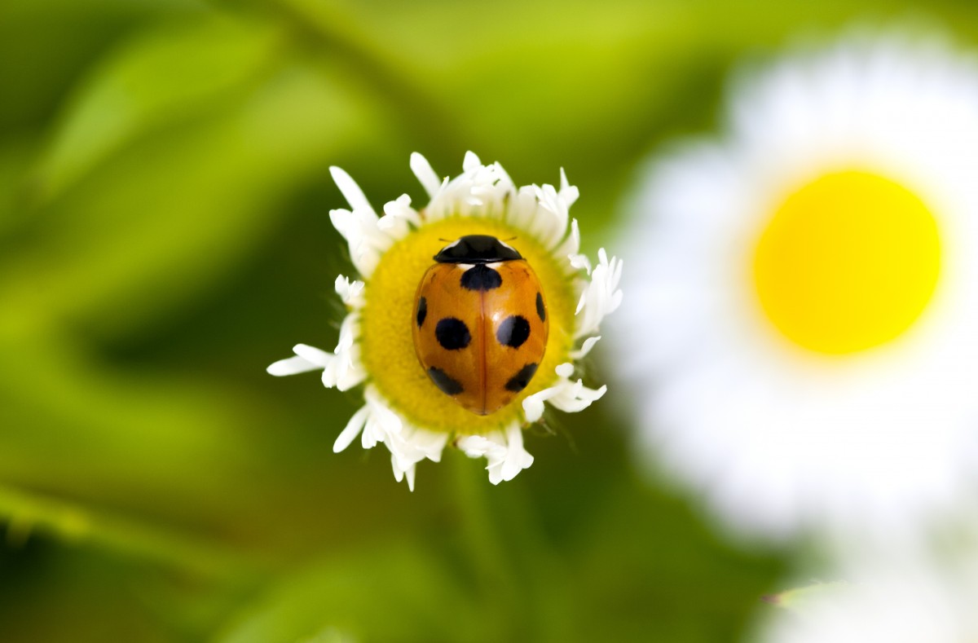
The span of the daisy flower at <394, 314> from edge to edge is 1.3 centimeters.
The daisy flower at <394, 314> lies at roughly 6.5 centimeters from the camera.
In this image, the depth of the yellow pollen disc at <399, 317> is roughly 6.5 centimeters.
